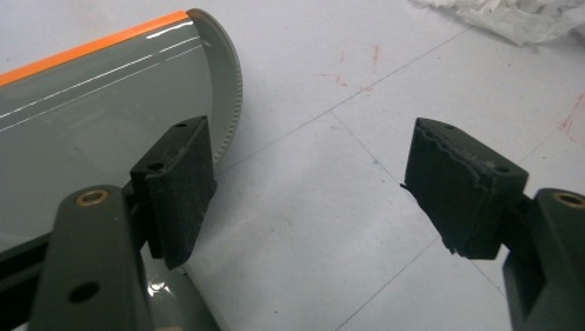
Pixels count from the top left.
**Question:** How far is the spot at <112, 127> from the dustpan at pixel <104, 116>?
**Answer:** 10mm

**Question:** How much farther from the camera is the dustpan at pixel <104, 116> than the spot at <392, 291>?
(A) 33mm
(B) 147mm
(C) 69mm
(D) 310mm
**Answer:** A

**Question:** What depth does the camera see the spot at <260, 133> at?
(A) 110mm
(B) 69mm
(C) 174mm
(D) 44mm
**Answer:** C

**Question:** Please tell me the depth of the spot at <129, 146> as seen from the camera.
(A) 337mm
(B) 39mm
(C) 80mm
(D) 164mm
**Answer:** D

